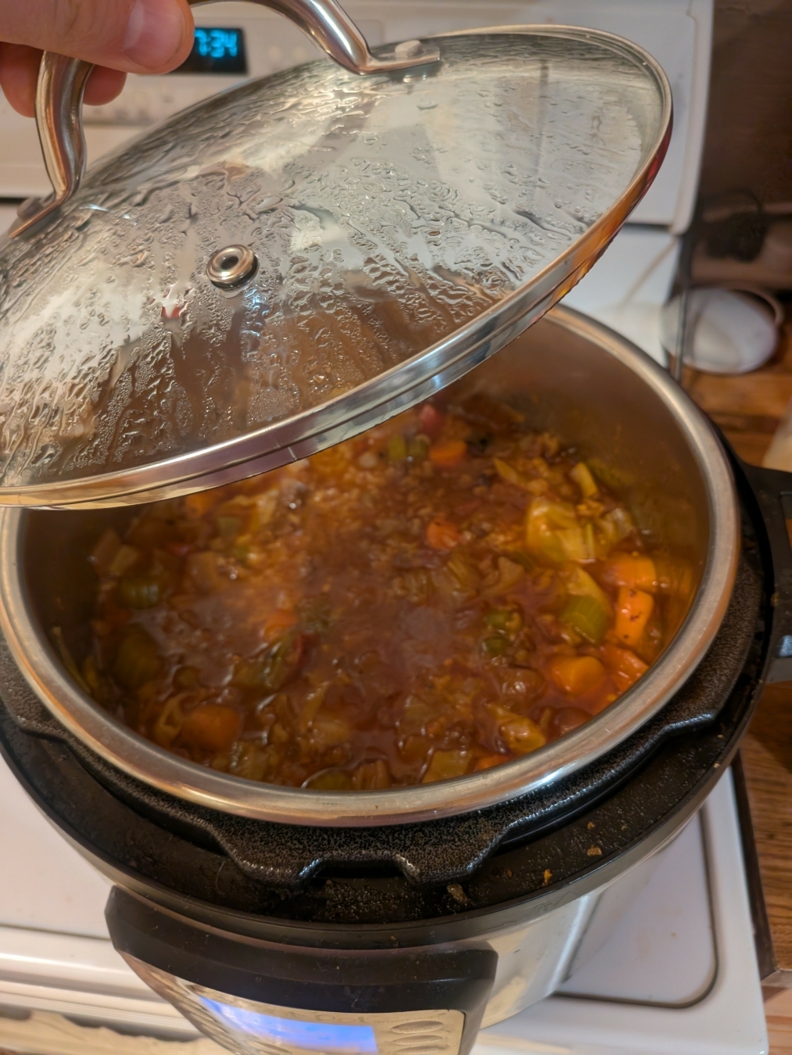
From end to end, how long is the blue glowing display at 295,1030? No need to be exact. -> 50 millimetres
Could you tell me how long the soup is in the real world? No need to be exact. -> 238 millimetres
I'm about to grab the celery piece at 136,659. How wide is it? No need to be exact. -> 17 millimetres
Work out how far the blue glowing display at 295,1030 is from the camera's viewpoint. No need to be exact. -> 274 millimetres
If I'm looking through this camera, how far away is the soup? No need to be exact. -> 386 millimetres
